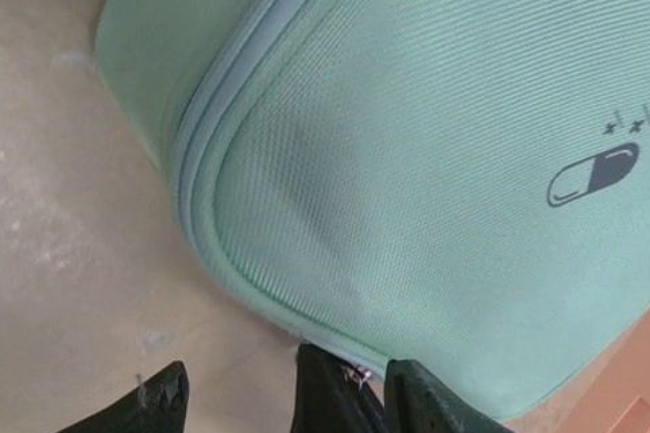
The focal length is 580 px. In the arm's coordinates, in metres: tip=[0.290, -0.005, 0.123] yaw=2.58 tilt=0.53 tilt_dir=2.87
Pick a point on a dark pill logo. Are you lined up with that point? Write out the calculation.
Dark pill logo: at (603, 169)
Going straight down, the gripper lands at: (248, 299)
Gap right in the image ~ 0.130 m
Gap up in the image ~ 0.013 m
Image right, in the arm's axes = (cos(yaw), sin(yaw)) = (cos(2.58), sin(2.58)) = (-0.846, 0.533)
Image up, in the arm's axes = (-sin(yaw), cos(yaw)) = (-0.533, -0.846)
Move = gap right * image right + gap up * image up = 0.130 * (-0.846, 0.533) + 0.013 * (-0.533, -0.846) = (-0.117, 0.058) m
New position = tip + move = (0.290, -0.005) + (-0.117, 0.058) = (0.173, 0.053) m
Distance to move = sqrt((-0.117)**2 + 0.058**2) = 0.131 m
Lined up (within 0.02 m)? 0.131 >= 0.02, so no
